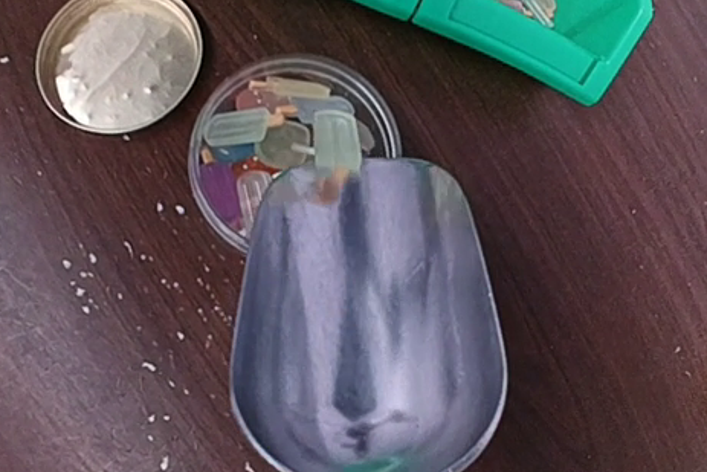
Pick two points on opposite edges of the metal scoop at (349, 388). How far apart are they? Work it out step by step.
Actual size ≈ 5.6 cm
Opposite edges: (232, 398), (506, 376)
Size in pixels = √((506 − 232)² + (398 − 376)²) = 275 px
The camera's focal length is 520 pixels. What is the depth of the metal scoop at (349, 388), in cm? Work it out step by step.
Distance from the camera = focal length × actual size ÷ size in pixels = 520 × 5.6 ÷ 275 = 10.6 cm
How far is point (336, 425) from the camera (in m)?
0.096
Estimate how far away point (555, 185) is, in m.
0.299
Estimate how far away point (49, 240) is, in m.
0.215
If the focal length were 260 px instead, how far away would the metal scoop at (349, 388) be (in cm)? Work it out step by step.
Distance from the camera = focal length × actual size ÷ size in pixels = 260 × 5.6 ÷ 275 = 5.3 cm
